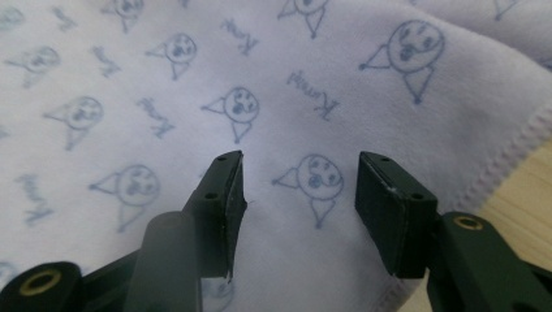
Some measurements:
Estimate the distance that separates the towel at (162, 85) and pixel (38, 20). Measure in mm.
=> 99
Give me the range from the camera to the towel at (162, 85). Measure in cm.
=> 17
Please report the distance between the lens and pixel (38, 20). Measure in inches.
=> 7
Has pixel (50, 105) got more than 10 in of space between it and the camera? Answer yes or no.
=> No.
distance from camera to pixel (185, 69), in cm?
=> 17
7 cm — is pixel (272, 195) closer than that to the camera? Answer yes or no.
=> No.
